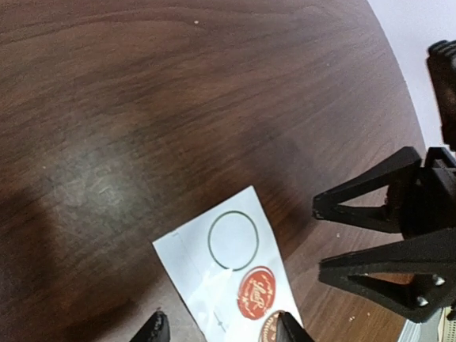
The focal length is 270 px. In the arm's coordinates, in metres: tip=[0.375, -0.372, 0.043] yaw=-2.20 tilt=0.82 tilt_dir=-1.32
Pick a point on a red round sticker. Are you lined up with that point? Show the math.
Red round sticker: at (256, 295)
Where the gripper would land if lowered vertically: (182, 304)
Gap right in the image ≈ 0.048 m
Gap up in the image ≈ -0.001 m
Image right, in the arm's axes = (cos(yaw), sin(yaw)) = (cos(-2.20), sin(-2.20)) = (-0.589, -0.808)
Image up, in the arm's axes = (-sin(yaw), cos(yaw)) = (0.808, -0.589)
Move = gap right * image right + gap up * image up = 0.048 * (-0.589, -0.808) + (-0.001) * (0.808, -0.589) = (-0.029, -0.038) m
New position = tip + move = (0.375, -0.372) + (-0.029, -0.038) = (0.346, -0.410) m
Distance to move = sqrt((-0.029)^2 + (-0.038)^2) = 0.048 m
Lined up (within 0.02 m)? 0.048 >= 0.02, so no
